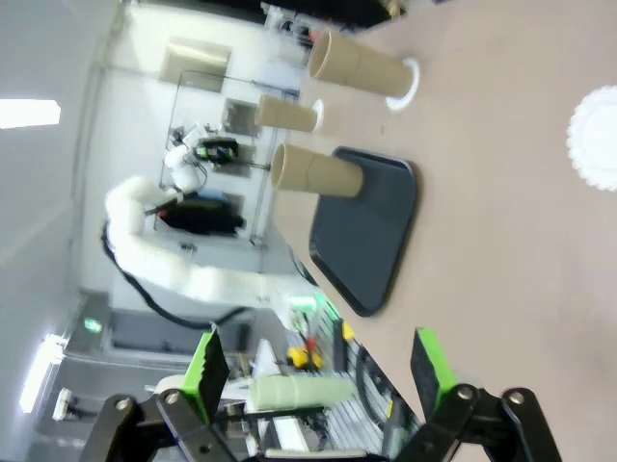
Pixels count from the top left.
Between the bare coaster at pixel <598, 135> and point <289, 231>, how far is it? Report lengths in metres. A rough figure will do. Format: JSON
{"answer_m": 0.8}
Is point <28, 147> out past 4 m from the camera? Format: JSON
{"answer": false}
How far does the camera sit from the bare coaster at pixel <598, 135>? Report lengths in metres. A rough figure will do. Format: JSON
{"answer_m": 0.2}
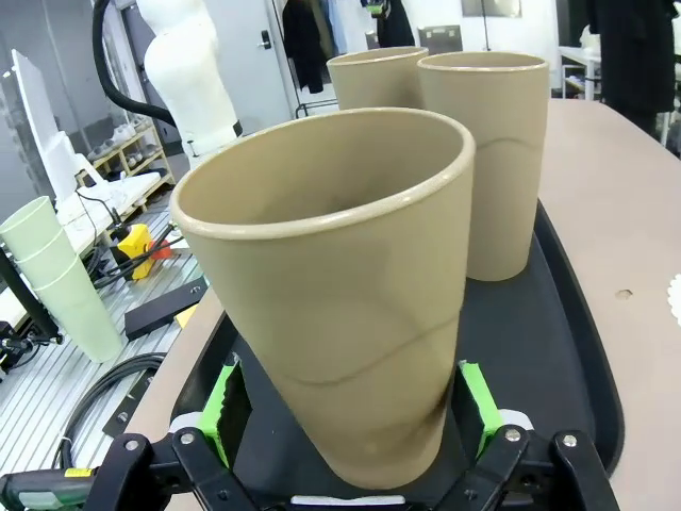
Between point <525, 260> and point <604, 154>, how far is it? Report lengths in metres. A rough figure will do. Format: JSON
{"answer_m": 0.3}
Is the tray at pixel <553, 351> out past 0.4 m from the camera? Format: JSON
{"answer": false}
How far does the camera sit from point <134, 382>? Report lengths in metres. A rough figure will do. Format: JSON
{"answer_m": 0.5}
